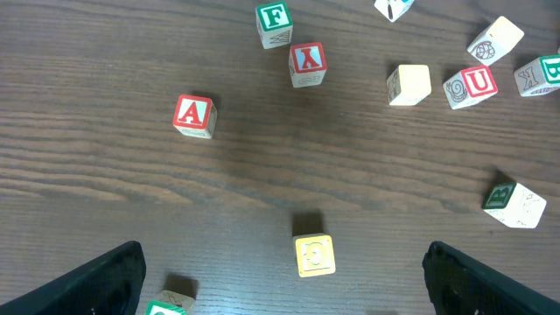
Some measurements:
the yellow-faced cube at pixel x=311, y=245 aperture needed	3cm
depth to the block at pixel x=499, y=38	28cm
